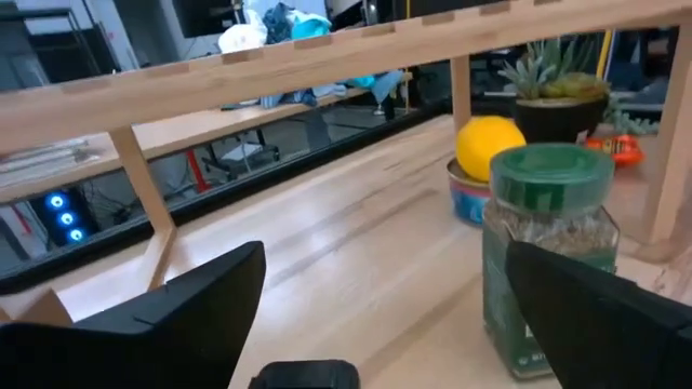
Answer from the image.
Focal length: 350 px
Input: If this photo were rotated 90 degrees clockwise, would the jar located at (551, 177) end up nearer the bottom or top?
A: top
B: bottom
Output: B
Input: What sign is the blue tin located at (469, 190)'s horizontal offset from centre if leftward counts as positive, negative or positive?
A: positive
B: negative
Output: B
Input: Is the gripper's left side, from the camera's view, the side facing the jar located at (551, 177)?
A: yes
B: no
Output: B
